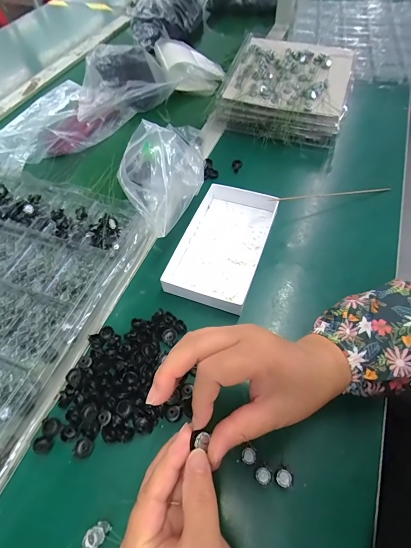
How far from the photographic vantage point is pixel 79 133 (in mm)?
550

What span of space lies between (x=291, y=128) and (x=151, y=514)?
1.739 ft

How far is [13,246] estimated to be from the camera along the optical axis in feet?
1.260

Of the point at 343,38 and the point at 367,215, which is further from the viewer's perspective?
the point at 343,38

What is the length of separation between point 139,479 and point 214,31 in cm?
113.7

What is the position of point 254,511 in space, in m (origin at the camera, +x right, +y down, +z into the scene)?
(0.039, 0.192, 0.249)

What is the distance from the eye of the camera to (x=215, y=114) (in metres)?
0.540

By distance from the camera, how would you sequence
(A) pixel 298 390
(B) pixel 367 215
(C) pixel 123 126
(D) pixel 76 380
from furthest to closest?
(C) pixel 123 126, (B) pixel 367 215, (D) pixel 76 380, (A) pixel 298 390

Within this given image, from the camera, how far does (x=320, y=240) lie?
42.3 cm

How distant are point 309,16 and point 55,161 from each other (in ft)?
2.503

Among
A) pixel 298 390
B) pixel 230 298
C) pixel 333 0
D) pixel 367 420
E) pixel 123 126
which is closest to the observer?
pixel 298 390

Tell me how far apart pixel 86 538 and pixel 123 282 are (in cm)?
24.1

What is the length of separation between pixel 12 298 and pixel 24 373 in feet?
0.313

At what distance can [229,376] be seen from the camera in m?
0.192

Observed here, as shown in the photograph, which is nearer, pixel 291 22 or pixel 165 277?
pixel 165 277

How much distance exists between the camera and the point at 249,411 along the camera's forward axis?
203 mm

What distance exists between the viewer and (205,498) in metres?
0.175

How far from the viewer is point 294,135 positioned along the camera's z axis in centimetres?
51.1

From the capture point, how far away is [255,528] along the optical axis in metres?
0.243

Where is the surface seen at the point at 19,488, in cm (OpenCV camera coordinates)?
(-16.2, 18.7, 26.8)

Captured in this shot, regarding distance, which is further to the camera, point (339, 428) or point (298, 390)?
point (339, 428)

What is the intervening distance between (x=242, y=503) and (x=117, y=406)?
135 millimetres

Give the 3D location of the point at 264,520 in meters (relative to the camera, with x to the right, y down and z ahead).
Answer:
(0.047, 0.197, 0.246)
